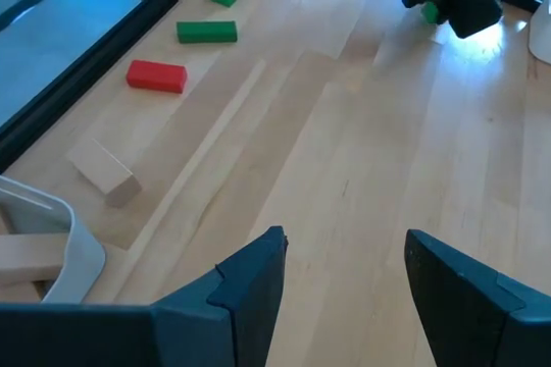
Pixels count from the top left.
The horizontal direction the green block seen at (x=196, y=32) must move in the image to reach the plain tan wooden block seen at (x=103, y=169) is left.
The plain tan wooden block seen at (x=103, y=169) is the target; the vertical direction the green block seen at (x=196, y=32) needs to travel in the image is down.
